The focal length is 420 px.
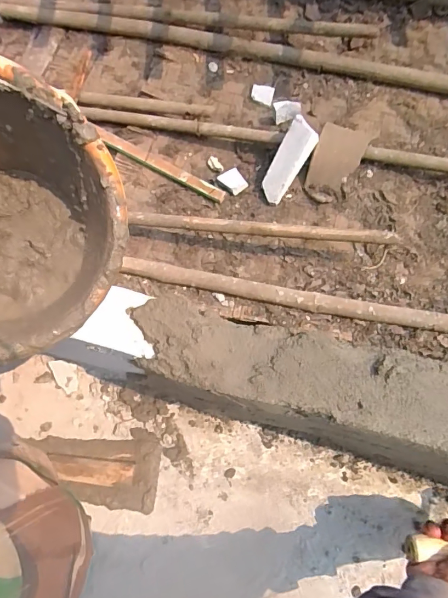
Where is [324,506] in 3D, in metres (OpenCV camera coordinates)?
(0.148, 0.305, 0.610)

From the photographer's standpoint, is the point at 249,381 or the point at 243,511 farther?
the point at 243,511

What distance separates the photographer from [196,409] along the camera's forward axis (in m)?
0.673

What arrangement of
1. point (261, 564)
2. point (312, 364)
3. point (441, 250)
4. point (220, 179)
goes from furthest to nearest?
point (220, 179) > point (441, 250) > point (261, 564) > point (312, 364)

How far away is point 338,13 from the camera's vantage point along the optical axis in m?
1.688

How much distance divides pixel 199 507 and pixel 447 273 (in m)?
1.002

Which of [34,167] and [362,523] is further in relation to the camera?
[362,523]

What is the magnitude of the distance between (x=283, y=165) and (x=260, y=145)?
0.519ft

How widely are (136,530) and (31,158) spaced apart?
0.525m

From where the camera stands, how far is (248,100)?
5.048 ft

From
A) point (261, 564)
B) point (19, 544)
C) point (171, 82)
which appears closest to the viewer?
point (19, 544)

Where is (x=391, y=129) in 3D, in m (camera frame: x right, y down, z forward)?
(0.565, -0.569, 1.431)

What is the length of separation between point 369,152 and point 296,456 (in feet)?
3.438

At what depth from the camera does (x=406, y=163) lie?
4.409 ft

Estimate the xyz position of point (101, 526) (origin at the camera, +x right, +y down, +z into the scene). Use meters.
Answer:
(-0.183, 0.339, 0.621)

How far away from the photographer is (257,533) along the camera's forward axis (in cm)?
60.7

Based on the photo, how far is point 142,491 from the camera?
62.5cm

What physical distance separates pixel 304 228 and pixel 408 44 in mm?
997

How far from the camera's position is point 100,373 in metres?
0.702

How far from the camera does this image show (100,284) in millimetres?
374

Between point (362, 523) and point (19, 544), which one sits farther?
point (362, 523)

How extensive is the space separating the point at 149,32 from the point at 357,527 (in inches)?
68.84

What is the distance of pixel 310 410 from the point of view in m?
0.428
